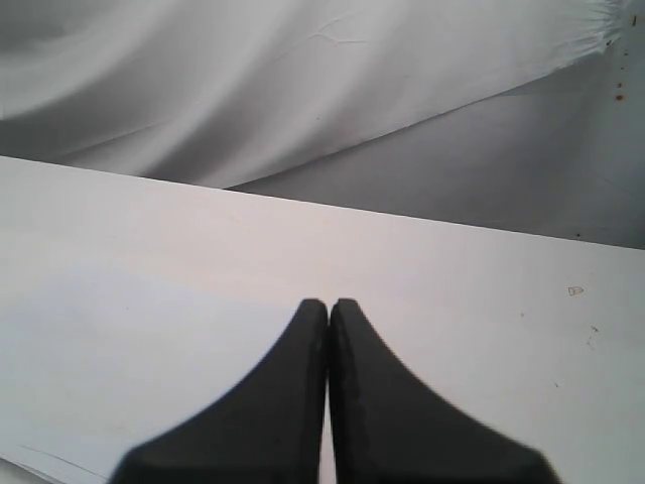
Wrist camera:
Depth comparison between the surface at 26,274 and the surface at 349,366: which is farther?
Answer: The surface at 26,274 sits farther back.
Compute the depth of the surface at 452,391 in camera coordinates. Give it in centimeters. A rough figure will do.
Answer: Close to 42 centimeters.
How far from the camera would you say the surface at 221,219 is? Give it in centimeters. A rough figure will do.
Answer: 75 centimeters.
Depth reading at the surface at 643,98? Give it in centimeters. A rough figure will do.
Answer: The camera is 86 centimeters from the surface at 643,98.
Any idea how far the surface at 604,31 is from the surface at 643,98? Give it in centimeters. A rough figure will do.
Answer: Best guess: 13 centimeters.
Which is nearer to us in this shot, the surface at 604,31 or the surface at 125,36?
Answer: Should be the surface at 604,31.
